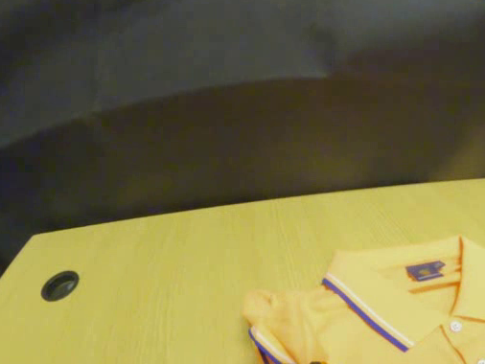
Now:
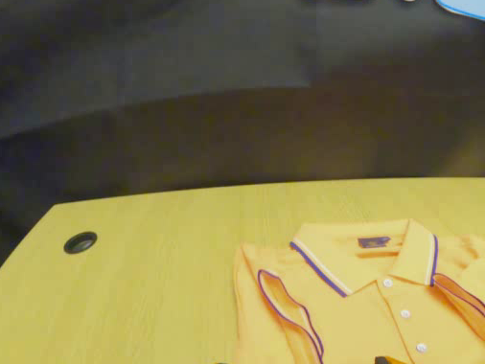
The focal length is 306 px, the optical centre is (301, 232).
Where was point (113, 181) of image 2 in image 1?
[97, 203]
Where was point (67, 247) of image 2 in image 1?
[45, 292]
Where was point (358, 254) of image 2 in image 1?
[411, 289]
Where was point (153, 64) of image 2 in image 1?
[133, 60]
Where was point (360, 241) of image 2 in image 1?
[409, 271]
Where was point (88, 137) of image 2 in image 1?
[63, 153]
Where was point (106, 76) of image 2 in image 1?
[78, 78]
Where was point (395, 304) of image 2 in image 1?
[469, 353]
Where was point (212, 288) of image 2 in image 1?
[228, 349]
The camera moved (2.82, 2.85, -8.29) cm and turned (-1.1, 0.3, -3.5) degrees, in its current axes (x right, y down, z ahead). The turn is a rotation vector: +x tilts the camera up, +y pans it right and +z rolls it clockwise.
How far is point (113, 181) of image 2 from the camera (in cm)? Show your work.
In image 1: (97, 203)
Lens distortion: too large to triangulate
Estimated depth ≈ 47.2 cm
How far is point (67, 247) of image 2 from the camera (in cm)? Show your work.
In image 1: (45, 292)
Lens distortion: too large to triangulate
Estimated depth ≈ 34.5 cm
